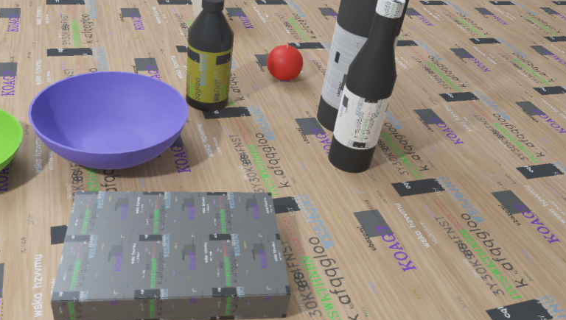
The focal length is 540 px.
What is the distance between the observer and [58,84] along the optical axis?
0.70m

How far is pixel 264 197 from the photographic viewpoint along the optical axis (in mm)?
605

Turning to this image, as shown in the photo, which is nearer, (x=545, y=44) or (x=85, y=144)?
(x=85, y=144)

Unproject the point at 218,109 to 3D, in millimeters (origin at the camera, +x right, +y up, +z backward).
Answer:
(-96, 76, -802)

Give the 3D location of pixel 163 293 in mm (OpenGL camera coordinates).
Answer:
(-107, -120, -483)

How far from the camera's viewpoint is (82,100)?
0.72m

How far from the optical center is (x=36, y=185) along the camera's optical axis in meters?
0.62

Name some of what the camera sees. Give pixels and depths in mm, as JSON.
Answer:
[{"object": "book", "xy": [170, 259], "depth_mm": 515}, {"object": "bowl", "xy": [108, 118], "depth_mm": 734}, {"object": "bottle", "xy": [367, 91], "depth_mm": 650}]

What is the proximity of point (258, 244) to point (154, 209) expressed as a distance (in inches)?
4.62

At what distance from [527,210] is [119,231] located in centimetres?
51.7

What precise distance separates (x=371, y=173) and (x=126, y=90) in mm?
357

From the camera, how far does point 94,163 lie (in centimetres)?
60.8

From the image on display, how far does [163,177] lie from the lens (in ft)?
2.18

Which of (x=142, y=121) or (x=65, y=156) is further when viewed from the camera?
(x=142, y=121)

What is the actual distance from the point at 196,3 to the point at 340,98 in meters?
0.43

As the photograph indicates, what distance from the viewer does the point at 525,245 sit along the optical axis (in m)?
0.66

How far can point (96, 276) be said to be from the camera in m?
0.49

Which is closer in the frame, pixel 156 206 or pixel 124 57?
pixel 156 206
